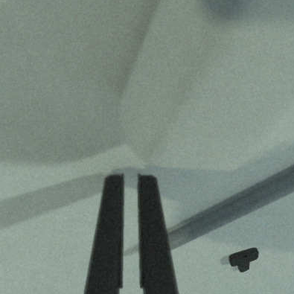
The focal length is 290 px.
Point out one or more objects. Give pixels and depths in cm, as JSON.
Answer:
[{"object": "pen", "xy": [272, 192], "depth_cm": 13.2}, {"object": "key", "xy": [243, 258], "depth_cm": 20.5}]

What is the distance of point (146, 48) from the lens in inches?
2.39

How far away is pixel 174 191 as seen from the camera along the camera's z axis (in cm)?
12.4

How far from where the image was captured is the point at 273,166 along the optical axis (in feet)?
0.414

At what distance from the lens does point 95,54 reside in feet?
0.224

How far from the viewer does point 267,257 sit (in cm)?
22.5

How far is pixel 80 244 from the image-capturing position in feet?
0.464

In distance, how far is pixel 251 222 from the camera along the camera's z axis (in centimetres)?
16.8

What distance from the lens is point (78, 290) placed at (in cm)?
19.0
